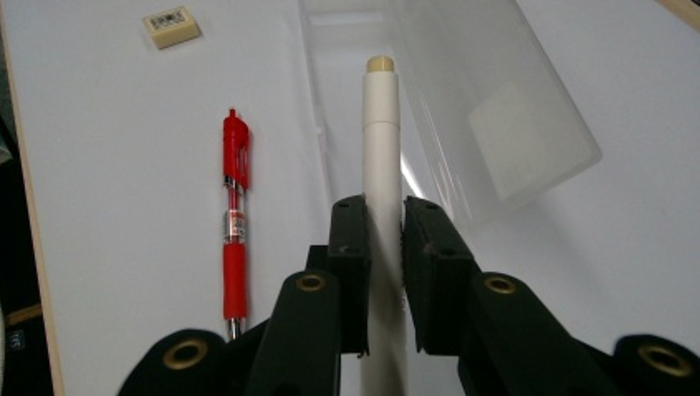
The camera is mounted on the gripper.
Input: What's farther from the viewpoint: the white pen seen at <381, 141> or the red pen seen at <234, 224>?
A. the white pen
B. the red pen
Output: B
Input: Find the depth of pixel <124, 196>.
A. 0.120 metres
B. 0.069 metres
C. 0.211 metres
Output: C
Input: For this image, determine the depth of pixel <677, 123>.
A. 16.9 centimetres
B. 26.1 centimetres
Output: B
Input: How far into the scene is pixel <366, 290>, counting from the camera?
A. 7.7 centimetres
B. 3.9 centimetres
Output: A
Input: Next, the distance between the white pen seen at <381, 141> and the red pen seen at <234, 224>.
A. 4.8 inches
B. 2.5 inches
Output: A
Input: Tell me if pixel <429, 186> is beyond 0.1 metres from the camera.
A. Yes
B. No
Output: A
